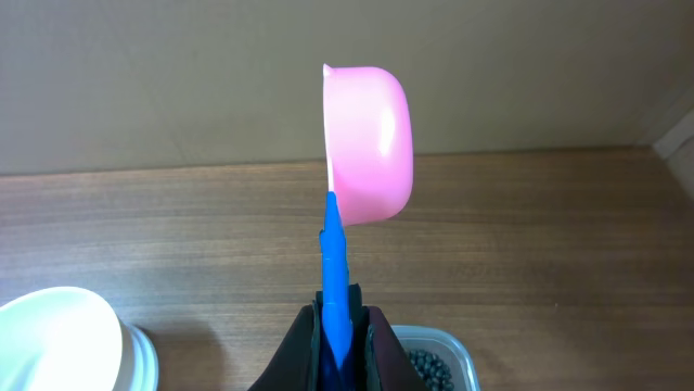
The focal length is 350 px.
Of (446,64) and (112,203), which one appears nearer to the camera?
(446,64)

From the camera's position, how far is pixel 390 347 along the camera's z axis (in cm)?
7.0

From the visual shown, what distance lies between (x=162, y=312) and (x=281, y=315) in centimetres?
15.2

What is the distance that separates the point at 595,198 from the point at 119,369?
63.9 centimetres

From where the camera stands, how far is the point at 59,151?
542mm

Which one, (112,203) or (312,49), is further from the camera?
(112,203)

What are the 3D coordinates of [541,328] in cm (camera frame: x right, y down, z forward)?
(23.8, 16.0, 41.9)

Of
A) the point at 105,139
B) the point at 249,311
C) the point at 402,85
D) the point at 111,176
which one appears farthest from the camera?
the point at 111,176

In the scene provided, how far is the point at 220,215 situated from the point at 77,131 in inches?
9.50

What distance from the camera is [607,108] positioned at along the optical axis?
1.695 feet

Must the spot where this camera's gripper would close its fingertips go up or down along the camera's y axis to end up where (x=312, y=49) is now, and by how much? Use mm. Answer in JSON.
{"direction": "up", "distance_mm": 209}

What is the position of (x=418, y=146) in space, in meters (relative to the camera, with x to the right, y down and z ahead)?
(0.121, -0.079, 0.569)

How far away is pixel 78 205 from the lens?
538mm

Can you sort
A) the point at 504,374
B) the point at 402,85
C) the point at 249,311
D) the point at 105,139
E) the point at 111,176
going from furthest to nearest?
1. the point at 111,176
2. the point at 105,139
3. the point at 402,85
4. the point at 249,311
5. the point at 504,374

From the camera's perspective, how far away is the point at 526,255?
18.68 inches

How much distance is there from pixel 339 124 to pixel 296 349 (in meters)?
0.077

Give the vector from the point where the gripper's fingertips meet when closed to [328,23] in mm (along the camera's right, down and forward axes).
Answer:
(-17, -228, 300)

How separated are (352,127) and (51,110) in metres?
0.545

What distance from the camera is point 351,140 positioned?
122mm

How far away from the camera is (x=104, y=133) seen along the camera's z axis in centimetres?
51.4

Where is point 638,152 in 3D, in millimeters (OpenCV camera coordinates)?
(489, -70, 576)

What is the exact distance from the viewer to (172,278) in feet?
1.528

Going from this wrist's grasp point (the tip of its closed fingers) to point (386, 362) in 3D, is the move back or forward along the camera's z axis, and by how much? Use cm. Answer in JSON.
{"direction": "back", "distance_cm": 3.0}

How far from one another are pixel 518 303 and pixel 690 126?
399mm

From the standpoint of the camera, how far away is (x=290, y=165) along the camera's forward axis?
57.5cm

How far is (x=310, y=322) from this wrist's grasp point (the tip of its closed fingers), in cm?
1.7

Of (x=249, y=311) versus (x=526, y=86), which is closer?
(x=249, y=311)
